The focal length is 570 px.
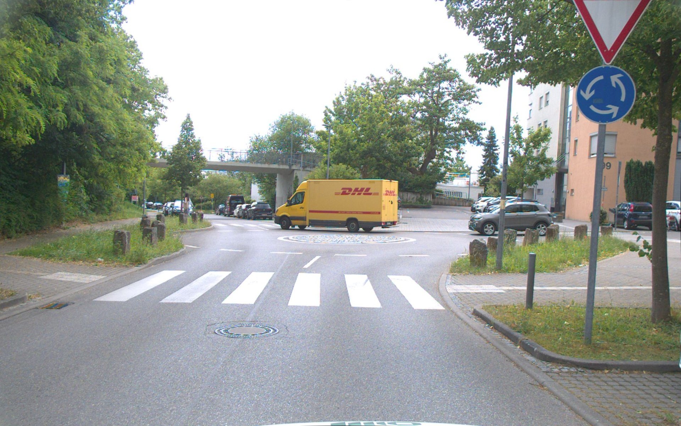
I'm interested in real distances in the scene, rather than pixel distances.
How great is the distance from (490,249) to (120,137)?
12.4 metres

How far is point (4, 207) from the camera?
16.1 metres

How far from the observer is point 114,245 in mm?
13808

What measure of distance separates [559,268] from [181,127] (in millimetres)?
31744

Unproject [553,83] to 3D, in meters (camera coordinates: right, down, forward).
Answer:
(2.87, -1.67, 7.93)

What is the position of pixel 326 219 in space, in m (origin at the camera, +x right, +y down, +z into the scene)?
(-1.07, 0.52, 31.02)

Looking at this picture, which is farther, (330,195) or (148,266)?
(330,195)

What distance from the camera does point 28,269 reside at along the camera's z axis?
35.9 ft

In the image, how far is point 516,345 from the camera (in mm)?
6441

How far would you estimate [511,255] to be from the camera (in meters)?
15.4

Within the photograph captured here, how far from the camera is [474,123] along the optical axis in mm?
63433

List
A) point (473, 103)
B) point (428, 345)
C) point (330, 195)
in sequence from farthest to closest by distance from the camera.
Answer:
point (473, 103) → point (330, 195) → point (428, 345)

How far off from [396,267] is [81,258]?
735 centimetres

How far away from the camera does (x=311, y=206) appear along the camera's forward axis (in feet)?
103

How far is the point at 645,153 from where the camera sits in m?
42.0

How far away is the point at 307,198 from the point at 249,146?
130 feet

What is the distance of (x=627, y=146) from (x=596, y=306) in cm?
3812

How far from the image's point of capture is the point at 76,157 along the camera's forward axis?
19.2 meters

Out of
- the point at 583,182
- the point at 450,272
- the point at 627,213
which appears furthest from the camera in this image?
the point at 583,182

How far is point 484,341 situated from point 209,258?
10.5 m

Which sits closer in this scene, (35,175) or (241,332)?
(241,332)

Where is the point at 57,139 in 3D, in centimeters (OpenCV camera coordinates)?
(-1045, -242, 2076)
